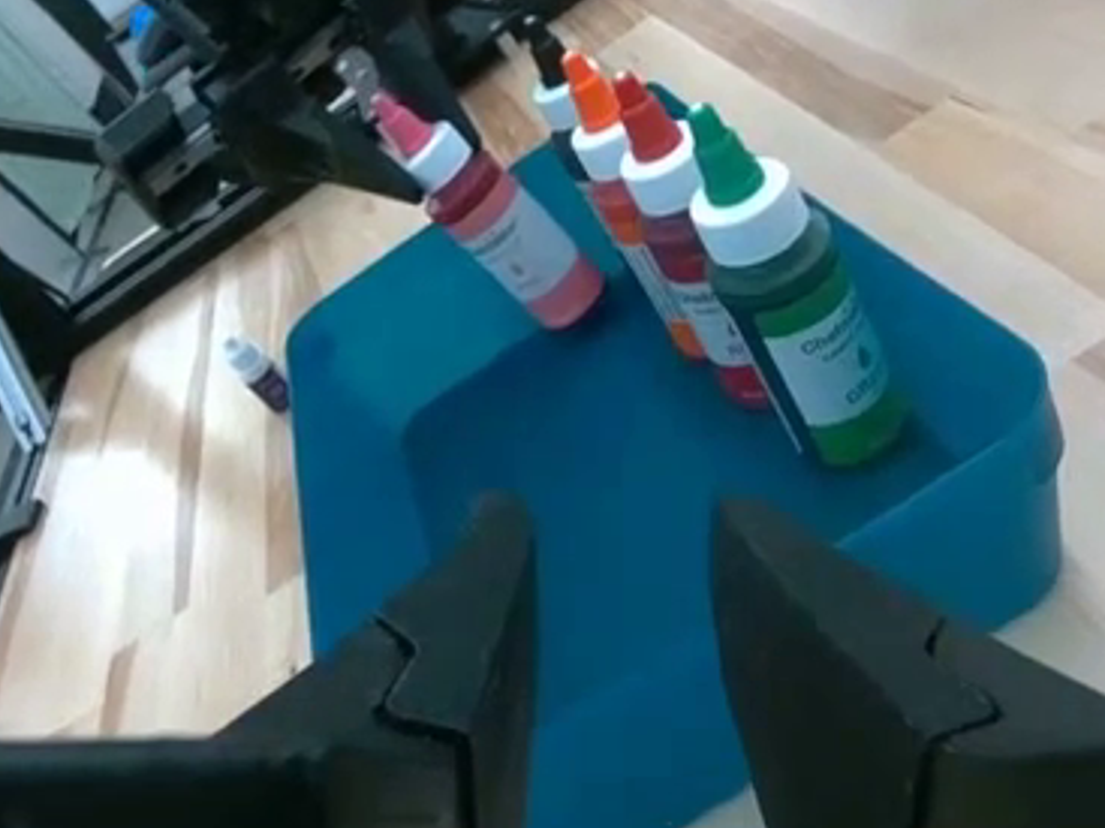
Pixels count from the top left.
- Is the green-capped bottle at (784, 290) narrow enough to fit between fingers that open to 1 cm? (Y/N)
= N
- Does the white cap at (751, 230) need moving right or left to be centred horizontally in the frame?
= left
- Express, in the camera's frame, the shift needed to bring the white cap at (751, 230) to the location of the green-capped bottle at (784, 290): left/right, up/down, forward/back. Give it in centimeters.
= 1.0 right, then 1.4 down, then 0.6 forward
